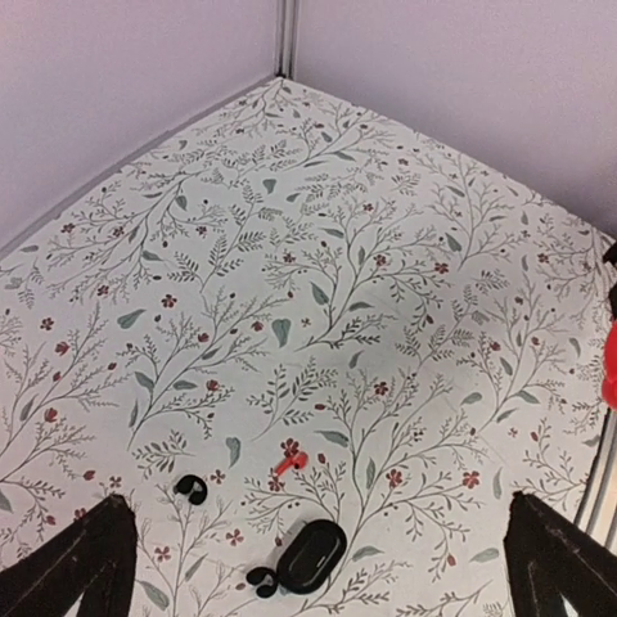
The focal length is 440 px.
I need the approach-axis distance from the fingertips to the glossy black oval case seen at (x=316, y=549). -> About 13.0 cm
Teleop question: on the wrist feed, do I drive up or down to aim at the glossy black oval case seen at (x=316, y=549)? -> Down
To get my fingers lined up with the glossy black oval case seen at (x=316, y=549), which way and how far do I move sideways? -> Left by 0.3 cm
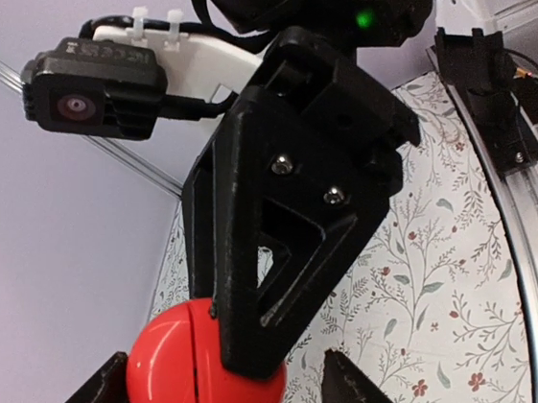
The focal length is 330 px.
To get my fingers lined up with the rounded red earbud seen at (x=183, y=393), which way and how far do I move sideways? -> Left by 1.2 cm
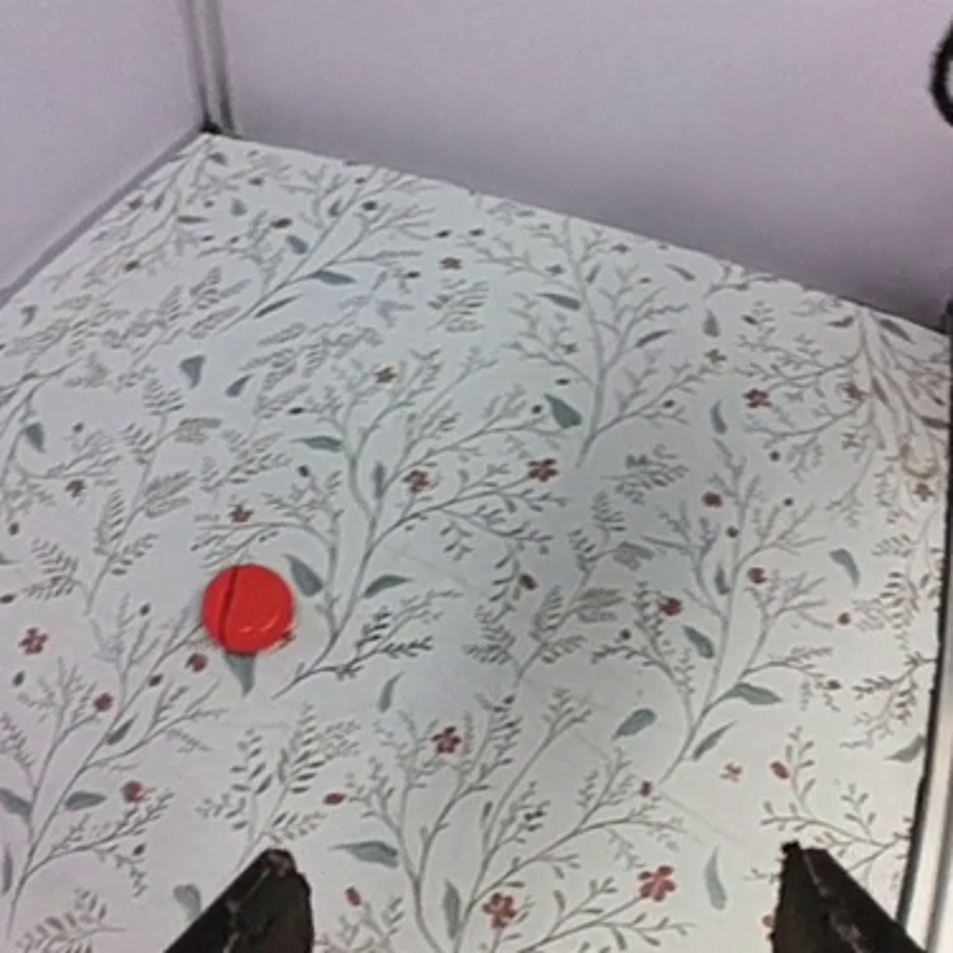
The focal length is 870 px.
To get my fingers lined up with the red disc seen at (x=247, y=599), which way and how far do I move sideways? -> Left by 15.3 cm
